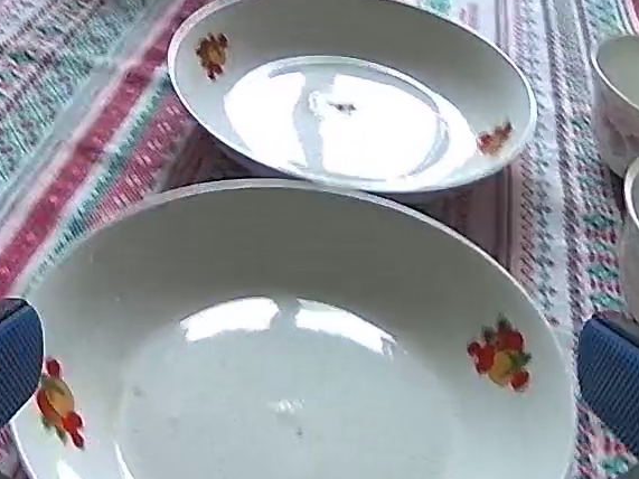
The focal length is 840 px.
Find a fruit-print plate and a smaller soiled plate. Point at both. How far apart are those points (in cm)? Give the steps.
Fruit-print plate: at (270, 359), depth ≈ 28.7 cm
Smaller soiled plate: at (331, 86), depth ≈ 44.7 cm
Gap in the image plane ≈ 10.6 cm
Depth gap = 44.7 - 28.7 = 16.0 cm
Distance = √(gap in the image plane² + depth gap²) = √(10.6² + 16.0²) = 19.2 cm
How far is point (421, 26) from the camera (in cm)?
46.7
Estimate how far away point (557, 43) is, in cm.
53.8
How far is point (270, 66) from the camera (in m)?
0.45
